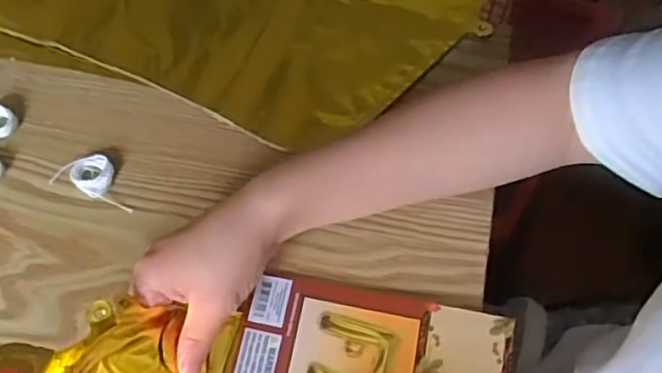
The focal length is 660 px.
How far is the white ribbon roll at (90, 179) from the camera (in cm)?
46.0
